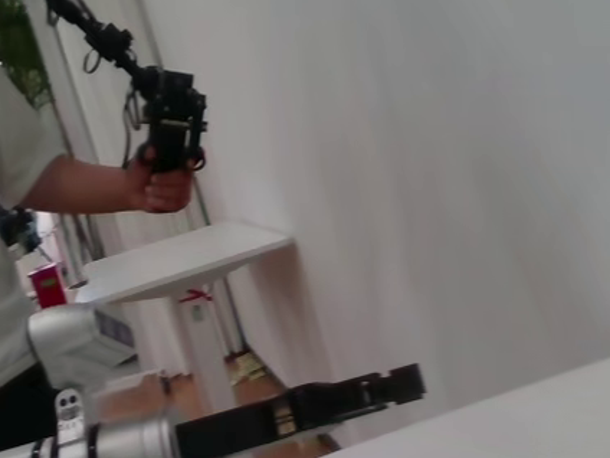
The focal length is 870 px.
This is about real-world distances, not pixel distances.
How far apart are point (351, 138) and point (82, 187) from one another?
47.4 centimetres

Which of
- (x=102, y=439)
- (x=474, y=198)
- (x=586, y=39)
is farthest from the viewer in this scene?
(x=474, y=198)

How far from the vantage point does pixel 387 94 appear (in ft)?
4.17

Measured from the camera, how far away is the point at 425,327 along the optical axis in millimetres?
1416

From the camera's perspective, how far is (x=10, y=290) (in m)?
1.19

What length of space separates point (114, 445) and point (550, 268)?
624mm

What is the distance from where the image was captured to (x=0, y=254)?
1.19 m

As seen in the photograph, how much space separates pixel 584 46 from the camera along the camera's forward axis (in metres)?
0.79

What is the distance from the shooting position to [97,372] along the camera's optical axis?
0.54m

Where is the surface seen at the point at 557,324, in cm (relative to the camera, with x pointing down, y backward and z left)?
(11.1, -99.8, -29.2)

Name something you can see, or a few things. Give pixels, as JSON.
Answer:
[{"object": "small white table", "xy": [179, 257]}]

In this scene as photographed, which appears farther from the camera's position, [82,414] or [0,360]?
[0,360]

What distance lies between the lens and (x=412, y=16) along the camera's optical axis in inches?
43.80

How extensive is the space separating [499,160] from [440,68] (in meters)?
0.15

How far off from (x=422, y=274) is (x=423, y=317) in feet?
0.29

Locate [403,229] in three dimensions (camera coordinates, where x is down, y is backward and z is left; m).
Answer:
(0.001, -1.374, -0.156)

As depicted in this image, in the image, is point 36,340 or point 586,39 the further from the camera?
point 586,39

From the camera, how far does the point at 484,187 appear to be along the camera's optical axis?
1.07 meters
